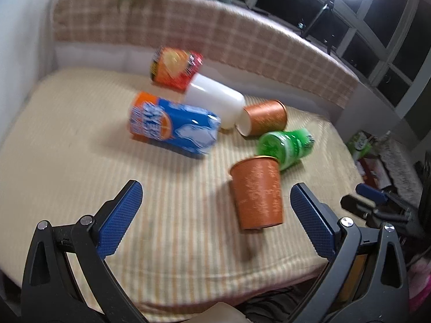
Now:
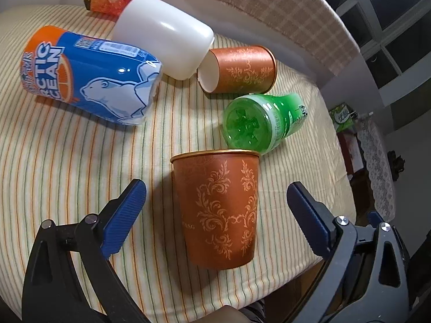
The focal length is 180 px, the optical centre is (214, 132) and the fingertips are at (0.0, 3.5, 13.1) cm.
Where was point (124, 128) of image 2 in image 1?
[197, 157]
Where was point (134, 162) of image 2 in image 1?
[206, 175]
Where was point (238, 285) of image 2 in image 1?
[277, 260]
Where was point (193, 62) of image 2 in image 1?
[234, 117]
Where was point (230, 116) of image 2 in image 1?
[260, 147]
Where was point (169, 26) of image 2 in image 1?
[218, 96]
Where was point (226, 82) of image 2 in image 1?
[255, 127]
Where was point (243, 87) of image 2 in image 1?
[266, 129]
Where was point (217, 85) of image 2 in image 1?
[250, 130]
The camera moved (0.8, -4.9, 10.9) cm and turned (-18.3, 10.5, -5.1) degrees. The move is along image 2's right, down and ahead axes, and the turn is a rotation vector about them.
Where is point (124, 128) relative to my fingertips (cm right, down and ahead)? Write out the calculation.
Match in image 1: (197, 157)
Lens distortion: too large to triangulate
Depth ≈ 15.1 cm
Right of the camera ≈ -8.3 cm
Down from the camera ≈ -0.4 cm
From the fingertips = (right, down, depth) - fingertips = (-8.3, -0.4, 15.1) - (0.0, 3.5, 13.1) = (-8.3, -3.9, 2.0) cm
Between the fingers? no
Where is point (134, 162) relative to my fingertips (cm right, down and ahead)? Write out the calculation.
Match in image 1: (206, 175)
Lens distortion: small
With the camera's turn undone = (206, 175) rotated by (18.3, -10.5, 5.1) degrees = (171, 115)
Disparity in y = 115 - 162 = -47 px
Pixels from centre = 115 - 132 = -17 px
Depth = (focal length * move down - pixels from centre * move ahead) / disparity = (180 * (-4.9) - (-17) * 10.9) / (-47) = (-882 - (-185.3)) / (-47) = -696.7 / (-47) = 14.8 cm
Right of the camera ≈ -7.2 cm
Down from the camera ≈ 2.6 cm
From the fingertips = (right, down, depth) - fingertips = (-7.2, 2.6, 14.8) - (0.0, 3.5, 13.1) = (-7.2, -0.9, 1.7) cm
Between the fingers? no
